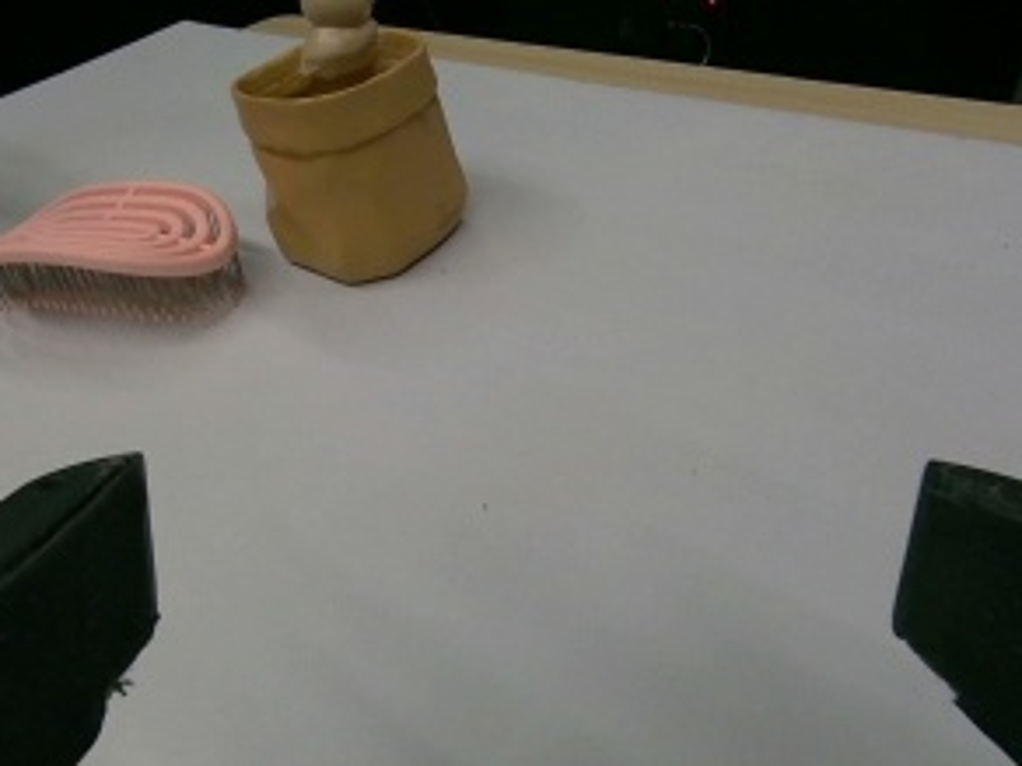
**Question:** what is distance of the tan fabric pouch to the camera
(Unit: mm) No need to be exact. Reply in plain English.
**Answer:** Around 282 mm.

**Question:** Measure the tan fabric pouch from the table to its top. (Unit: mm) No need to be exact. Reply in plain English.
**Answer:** I'd say 78 mm.

